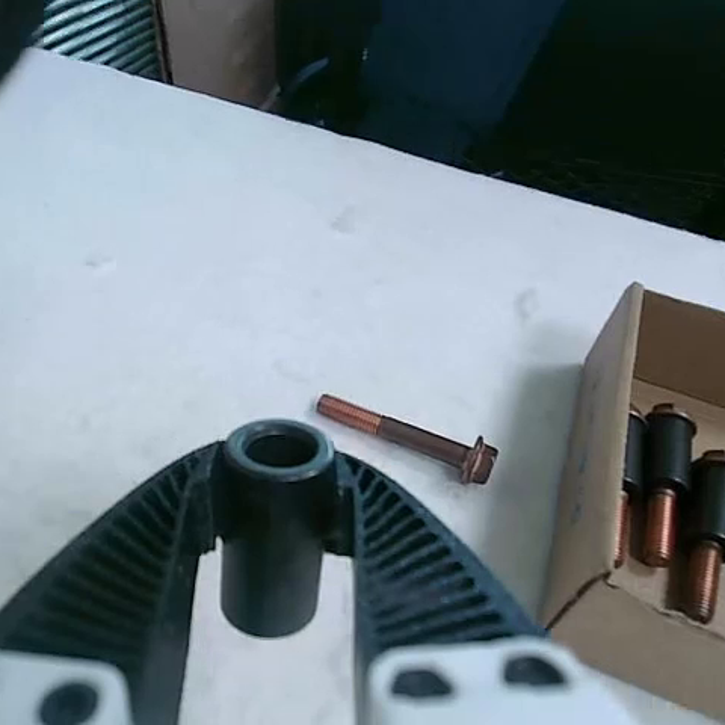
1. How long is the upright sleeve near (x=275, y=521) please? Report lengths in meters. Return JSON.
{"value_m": 0.043}
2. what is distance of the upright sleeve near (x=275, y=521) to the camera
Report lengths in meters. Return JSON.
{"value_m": 0.121}
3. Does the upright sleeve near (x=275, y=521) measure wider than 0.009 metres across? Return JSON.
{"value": true}
